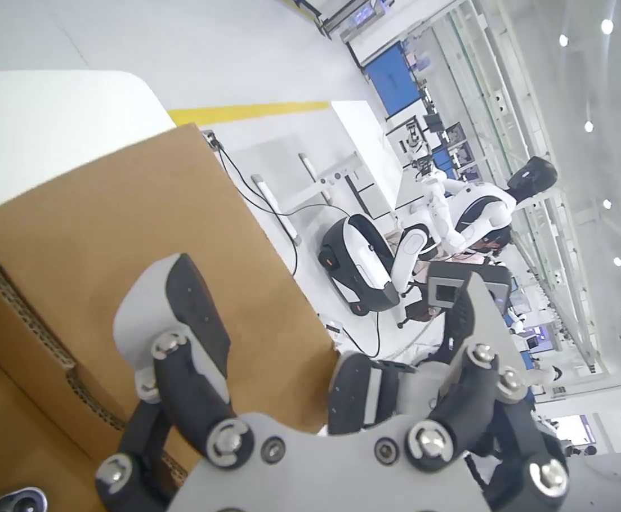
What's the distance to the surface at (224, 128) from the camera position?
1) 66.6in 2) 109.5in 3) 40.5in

1)

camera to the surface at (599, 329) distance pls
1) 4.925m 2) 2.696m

1)

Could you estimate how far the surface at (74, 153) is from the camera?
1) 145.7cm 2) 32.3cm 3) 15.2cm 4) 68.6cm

2)

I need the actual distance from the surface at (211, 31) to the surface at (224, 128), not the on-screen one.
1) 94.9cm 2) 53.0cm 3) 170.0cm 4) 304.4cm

1)

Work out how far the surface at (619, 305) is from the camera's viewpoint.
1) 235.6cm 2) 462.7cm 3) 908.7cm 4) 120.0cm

2)

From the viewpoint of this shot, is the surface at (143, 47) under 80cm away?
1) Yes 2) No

2)

